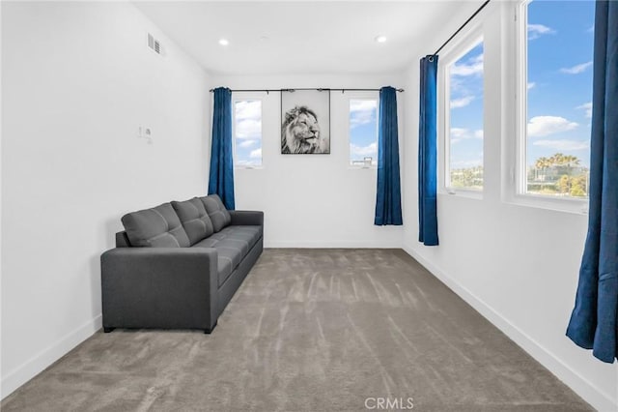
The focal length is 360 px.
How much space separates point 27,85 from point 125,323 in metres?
1.70

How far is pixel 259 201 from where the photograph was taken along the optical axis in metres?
5.95

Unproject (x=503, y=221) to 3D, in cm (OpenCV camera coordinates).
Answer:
(149, 12, 278)

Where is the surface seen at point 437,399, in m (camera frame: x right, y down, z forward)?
(0.66, 1.00, 1.87)

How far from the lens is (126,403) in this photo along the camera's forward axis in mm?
1834

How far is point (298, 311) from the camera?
312 centimetres

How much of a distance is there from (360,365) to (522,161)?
186cm

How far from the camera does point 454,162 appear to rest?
3.98m

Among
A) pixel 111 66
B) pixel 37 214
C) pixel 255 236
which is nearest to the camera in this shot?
pixel 37 214

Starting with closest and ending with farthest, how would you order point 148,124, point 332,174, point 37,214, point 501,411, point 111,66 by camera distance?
point 501,411, point 37,214, point 111,66, point 148,124, point 332,174

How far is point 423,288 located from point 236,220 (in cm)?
276

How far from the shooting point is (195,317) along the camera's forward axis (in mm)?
2662

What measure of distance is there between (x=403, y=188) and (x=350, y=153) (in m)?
1.03

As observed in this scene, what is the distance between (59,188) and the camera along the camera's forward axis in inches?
94.3

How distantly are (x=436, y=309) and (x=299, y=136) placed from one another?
11.8 ft

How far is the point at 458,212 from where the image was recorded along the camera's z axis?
362cm

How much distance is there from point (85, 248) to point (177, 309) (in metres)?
0.82

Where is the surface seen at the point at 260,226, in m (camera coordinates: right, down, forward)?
(-0.70, 0.30, 5.20)

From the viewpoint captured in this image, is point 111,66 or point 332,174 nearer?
point 111,66

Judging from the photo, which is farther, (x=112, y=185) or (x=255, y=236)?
(x=255, y=236)

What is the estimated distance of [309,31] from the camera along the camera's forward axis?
159 inches

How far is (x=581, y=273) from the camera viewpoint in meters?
1.67

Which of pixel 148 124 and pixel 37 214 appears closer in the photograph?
pixel 37 214
